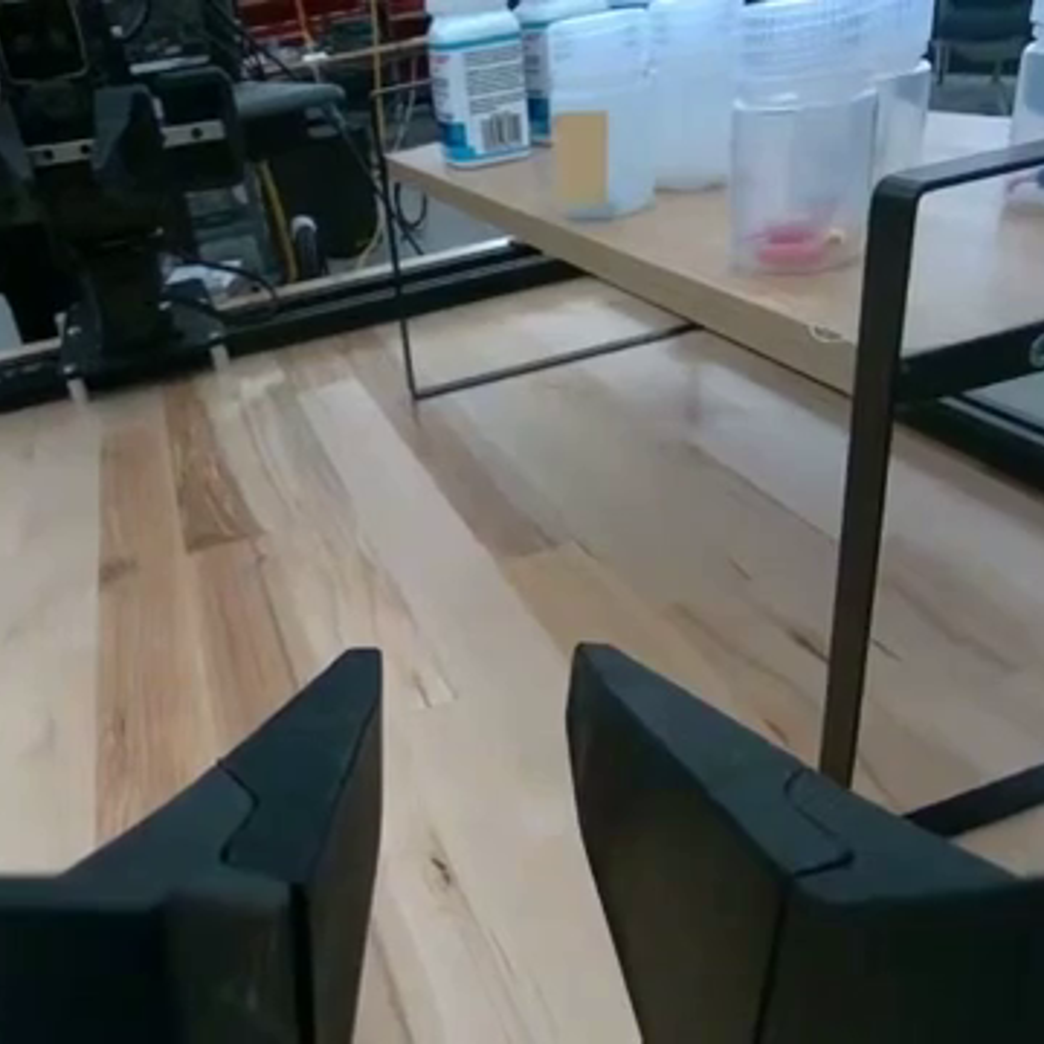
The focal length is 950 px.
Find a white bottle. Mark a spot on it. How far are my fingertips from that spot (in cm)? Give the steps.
Where the fingertips would meet: at (477, 687), depth: about 10.9 cm
White bottle: at (477, 53), depth: about 43.1 cm
Ahead = object depth - fingertip depth = 43.1 - 10.9 = 32.2 cm
Right of the fingertips: about 3.1 cm
Down from the fingertips: about -23.5 cm
Straight-line distance = sqrt(ahead^2 + right^2 + down^2) = sqrt(32.2^2 + 3.1^2 + (-23.5)^2) = 40.0 cm
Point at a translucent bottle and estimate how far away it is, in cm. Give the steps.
Pixel: (804, 105)
Edges: (735, 136), (874, 136)
Apparent size = 874 - 735 = 139 px
Physical size: about 3.3 cm
Depth = focal length * physical size / apparent size = 950 * 3.3 / 139 = 22.6 cm
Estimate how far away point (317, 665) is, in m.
0.377
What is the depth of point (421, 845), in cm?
28.9
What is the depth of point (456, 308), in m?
0.763
